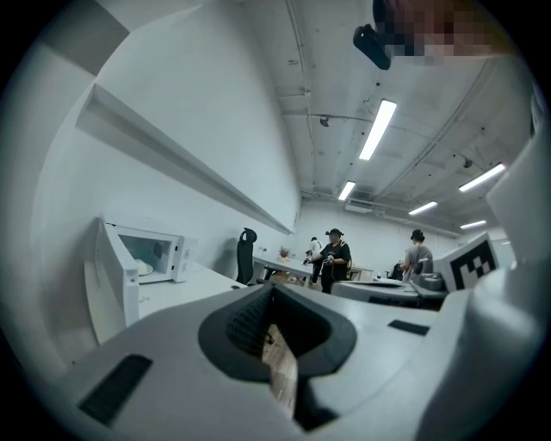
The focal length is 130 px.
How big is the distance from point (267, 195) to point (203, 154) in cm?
114.8

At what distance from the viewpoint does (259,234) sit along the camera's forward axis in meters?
2.124

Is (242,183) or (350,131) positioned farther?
(350,131)

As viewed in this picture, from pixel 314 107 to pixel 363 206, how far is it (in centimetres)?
389.1

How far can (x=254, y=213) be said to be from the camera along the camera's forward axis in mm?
1854

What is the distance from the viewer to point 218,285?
71.7 cm

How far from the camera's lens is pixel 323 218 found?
4.768 meters

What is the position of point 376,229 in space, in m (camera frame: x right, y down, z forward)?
(3.956, 0.387, 4.334)

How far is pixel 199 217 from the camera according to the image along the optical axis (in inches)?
38.02

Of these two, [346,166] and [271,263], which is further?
[346,166]

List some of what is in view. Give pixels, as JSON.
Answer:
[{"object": "microwave", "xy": [147, 256]}]

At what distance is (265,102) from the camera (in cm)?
122.9

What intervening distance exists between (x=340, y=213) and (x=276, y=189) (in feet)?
11.711

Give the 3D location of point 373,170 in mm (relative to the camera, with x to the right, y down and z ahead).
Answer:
(2522, -1263, 2780)

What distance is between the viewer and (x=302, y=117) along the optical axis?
1.758 meters

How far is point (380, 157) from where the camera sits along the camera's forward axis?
89.45 inches

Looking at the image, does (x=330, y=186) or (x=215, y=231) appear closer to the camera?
(x=215, y=231)

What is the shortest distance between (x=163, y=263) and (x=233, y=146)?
963 millimetres
